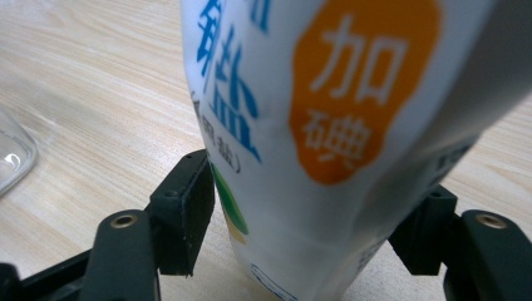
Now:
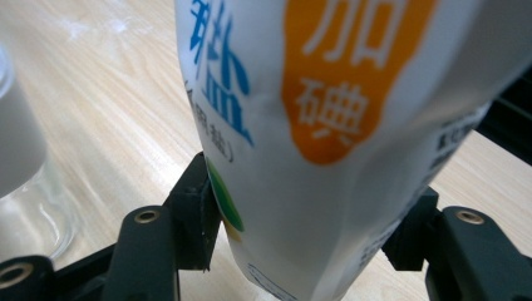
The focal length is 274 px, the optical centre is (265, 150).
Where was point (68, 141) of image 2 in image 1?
[12, 90]
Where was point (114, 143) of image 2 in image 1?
[59, 80]
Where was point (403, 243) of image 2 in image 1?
on the gripper
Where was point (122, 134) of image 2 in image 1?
[64, 72]
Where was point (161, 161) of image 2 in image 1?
[108, 81]
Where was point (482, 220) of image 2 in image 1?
on the gripper
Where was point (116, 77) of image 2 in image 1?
[45, 31]
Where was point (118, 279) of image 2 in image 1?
on the gripper
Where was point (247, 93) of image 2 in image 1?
moved
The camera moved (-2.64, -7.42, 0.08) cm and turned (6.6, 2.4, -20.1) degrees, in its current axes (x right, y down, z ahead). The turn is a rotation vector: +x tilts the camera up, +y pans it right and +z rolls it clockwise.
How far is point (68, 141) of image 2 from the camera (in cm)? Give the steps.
Same point in image 1: (12, 90)
Lens distortion: small
With the camera's turn undone = (12, 90) rotated by (-6.6, -2.4, 20.1) degrees = (31, 36)
Disparity in y = 36 - 141 = -105 px
Pixels from centre = 36 - 150 = -114 px
Depth = (focal length × move down - pixels from centre × move ahead) / disparity = (274 × (-7.42) - (-114) × 0.08) / (-105) = (-2033.08 - (-9.12)) / (-105) = -2023.96 / (-105) = 19.3 cm
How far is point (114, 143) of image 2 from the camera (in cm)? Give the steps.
Same point in image 1: (59, 80)
Lens distortion: small
With the camera's turn undone = (59, 80) rotated by (-6.6, -2.4, 20.1) degrees = (80, 43)
Disparity in y = 43 - 143 = -100 px
Pixels from centre = 43 - 150 = -107 px
Depth = (focal length × move down - pixels from centre × move ahead) / disparity = (274 × (-7.42) - (-107) × 0.08) / (-100) = (-2033.08 - (-8.56)) / (-100) = -2024.52 / (-100) = 20.2 cm
